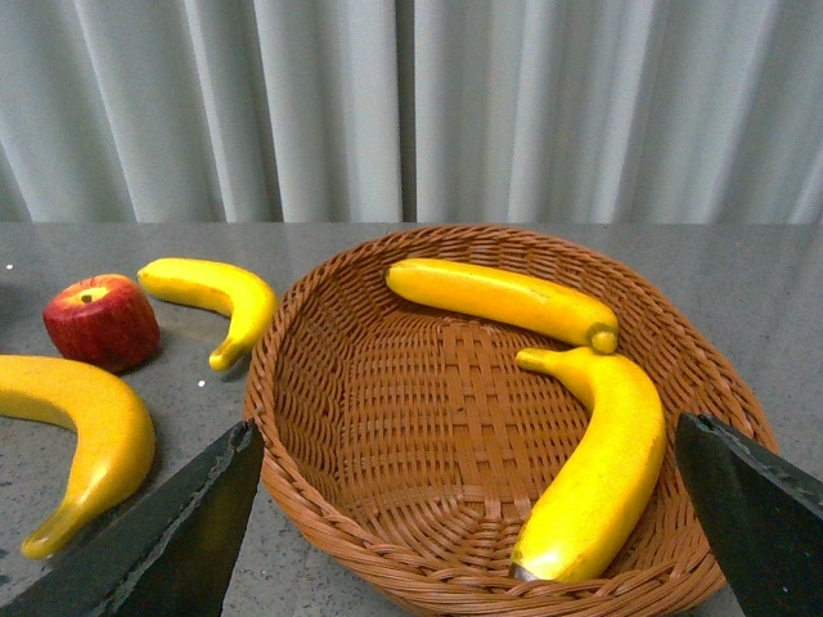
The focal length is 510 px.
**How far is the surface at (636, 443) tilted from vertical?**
79°

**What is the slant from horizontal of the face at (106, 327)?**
79°

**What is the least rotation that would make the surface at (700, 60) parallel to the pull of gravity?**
4°

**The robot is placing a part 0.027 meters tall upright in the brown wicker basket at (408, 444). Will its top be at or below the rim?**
yes

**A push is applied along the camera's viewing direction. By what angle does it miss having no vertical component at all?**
29°

